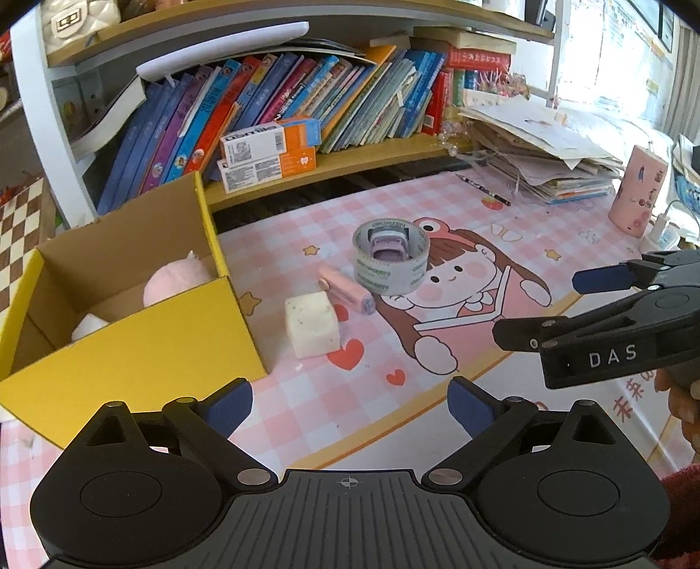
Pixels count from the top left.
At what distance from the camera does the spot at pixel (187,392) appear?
24.1 cm
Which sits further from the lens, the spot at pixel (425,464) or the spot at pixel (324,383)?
The spot at pixel (324,383)
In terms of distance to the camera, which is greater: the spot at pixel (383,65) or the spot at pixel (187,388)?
The spot at pixel (383,65)
